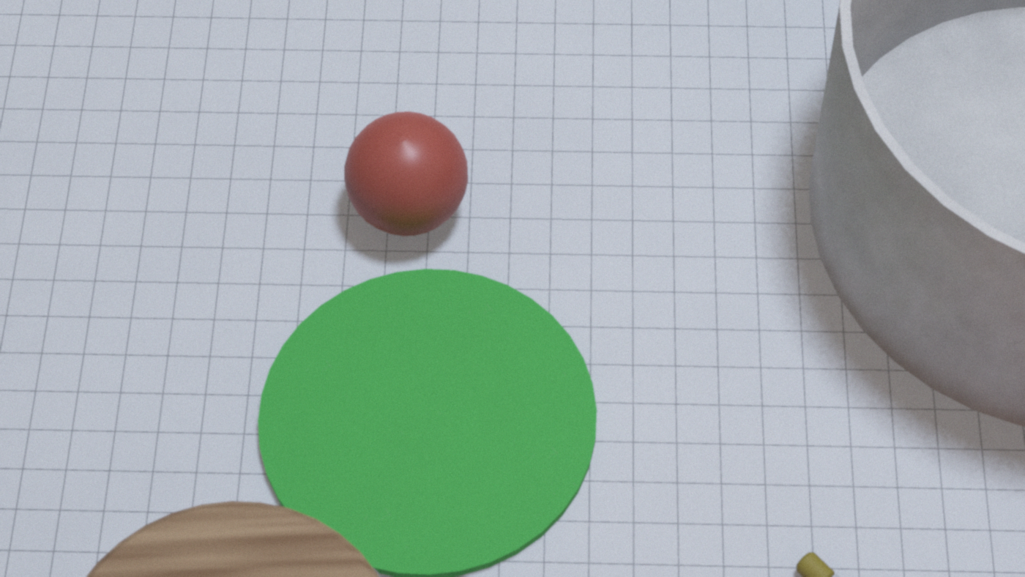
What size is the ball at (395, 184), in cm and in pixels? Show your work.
Real size ≈ 3.9 cm
Opposite edges: (362, 217), (450, 130)
Size in pixels = sqrt((450 - 362)^2 + (217 - 130)^2) = 124 px
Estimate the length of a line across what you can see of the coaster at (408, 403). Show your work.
Real size ≈ 10.5 cm
Opposite edges: (297, 327), (565, 511)
Size in pixels = sqrt((565 - 297)^2 + (511 - 327)^2) = 325 px
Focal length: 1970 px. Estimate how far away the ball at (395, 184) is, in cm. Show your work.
Distance from the camera = focal length * real size / size in pixels = 1970 * 3.9 / 124 = 62.0 cm
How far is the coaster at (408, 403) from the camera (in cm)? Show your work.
Distance from the camera = focal length * real size / size in pixels = 1970 * 10.5 / 325 = 63.6 cm
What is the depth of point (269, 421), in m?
0.606
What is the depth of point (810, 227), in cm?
64.4
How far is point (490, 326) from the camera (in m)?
0.622
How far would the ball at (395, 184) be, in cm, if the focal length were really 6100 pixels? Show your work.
Distance from the camera = focal length * real size / size in pixels = 6100 * 3.9 / 124 = 191.9 cm
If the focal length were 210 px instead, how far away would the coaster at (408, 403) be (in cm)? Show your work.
Distance from the camera = focal length * real size / size in pixels = 210 * 10.5 / 325 = 6.8 cm
